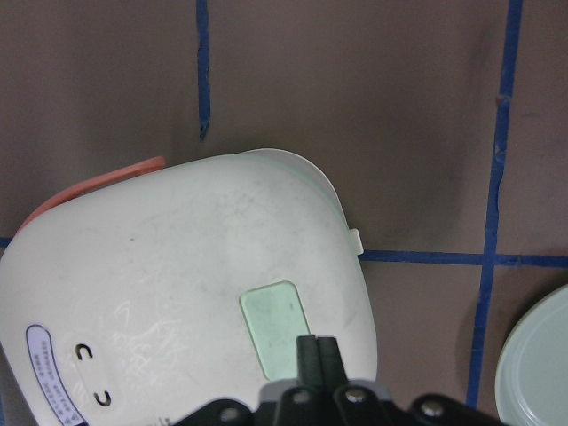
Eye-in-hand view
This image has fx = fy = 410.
**Measure the straight-line distance from point (174, 206) to point (338, 263). Measure in centimetres.**
Approx. 7.6 cm

**Estimate the camera's range to point (327, 58). Measure in centimetres.**
Approx. 33.1 cm

**What is the distance between the camera and point (174, 206)? Measure in centimetres.**
Approx. 17.8 cm

**Estimate, in the real 3D scene, the distance from point (327, 58) to point (63, 213). Measure in centimetres.**
Approx. 23.2 cm

**Using depth, how far is point (199, 156) from point (395, 159)? Measure in centimetres.**
Approx. 16.7 cm

**Need the closer of point (63, 213) and point (395, 159) to the camera.**
Point (63, 213)

**Quick one: point (199, 156) nearer the lens than point (338, 263)?**
No

**In this picture, how far from the camera is point (367, 410)? Measure in centimetres.**
Approx. 10.8 cm

